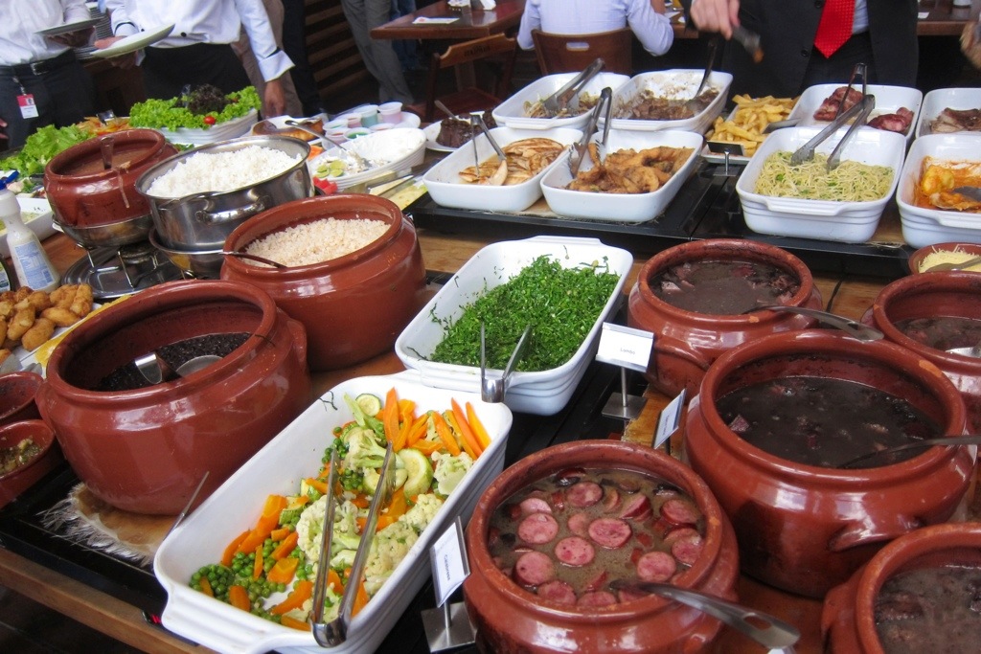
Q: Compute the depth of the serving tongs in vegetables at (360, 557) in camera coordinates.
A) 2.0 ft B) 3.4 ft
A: B) 3.4 ft
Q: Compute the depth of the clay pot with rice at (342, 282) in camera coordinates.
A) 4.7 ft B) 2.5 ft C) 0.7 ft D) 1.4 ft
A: A) 4.7 ft
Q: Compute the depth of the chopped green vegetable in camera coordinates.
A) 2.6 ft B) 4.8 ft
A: B) 4.8 ft
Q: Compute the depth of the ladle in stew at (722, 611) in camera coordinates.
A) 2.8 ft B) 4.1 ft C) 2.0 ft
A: A) 2.8 ft
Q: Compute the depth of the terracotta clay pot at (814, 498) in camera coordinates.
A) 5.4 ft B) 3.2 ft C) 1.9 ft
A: B) 3.2 ft
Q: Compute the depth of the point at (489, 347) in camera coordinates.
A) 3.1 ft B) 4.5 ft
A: B) 4.5 ft
